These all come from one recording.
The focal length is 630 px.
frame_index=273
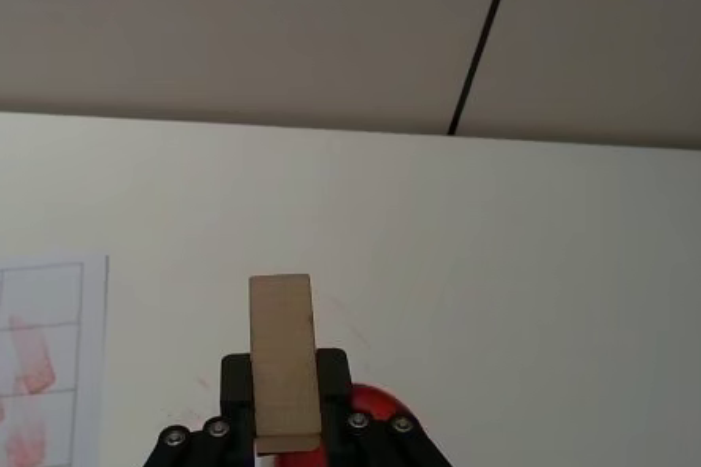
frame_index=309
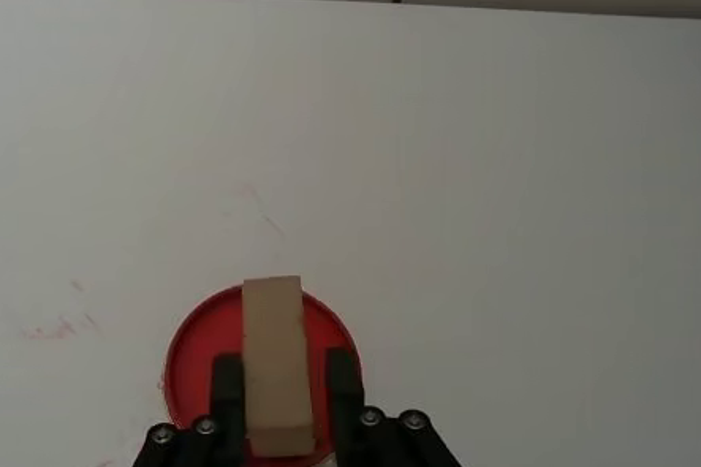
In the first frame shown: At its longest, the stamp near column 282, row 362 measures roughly 0.049 m.
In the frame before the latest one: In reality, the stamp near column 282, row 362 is 0.017 m wide.
